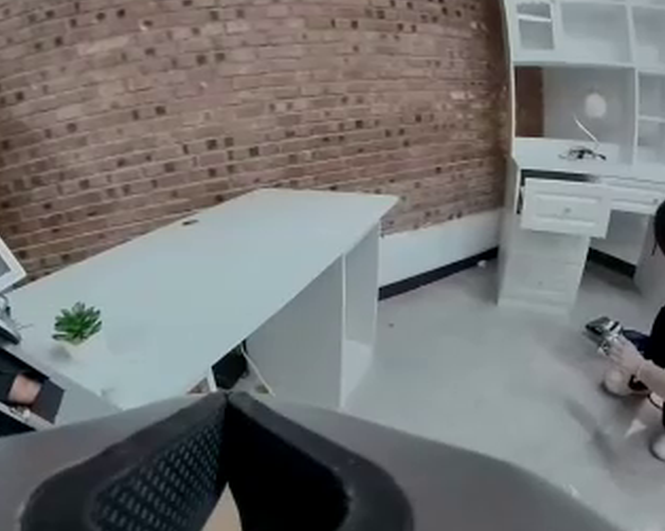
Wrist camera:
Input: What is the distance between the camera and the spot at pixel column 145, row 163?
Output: 1078 millimeters
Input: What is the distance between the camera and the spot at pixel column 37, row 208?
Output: 909 millimeters
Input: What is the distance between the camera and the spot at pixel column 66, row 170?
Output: 926 millimeters
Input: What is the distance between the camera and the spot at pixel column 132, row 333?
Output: 445 millimeters
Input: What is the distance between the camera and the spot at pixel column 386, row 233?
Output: 1810 millimeters
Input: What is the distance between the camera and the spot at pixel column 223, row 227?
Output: 911 millimeters
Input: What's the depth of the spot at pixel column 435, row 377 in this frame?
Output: 1374 millimeters
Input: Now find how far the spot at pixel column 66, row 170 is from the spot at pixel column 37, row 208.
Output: 215 millimeters
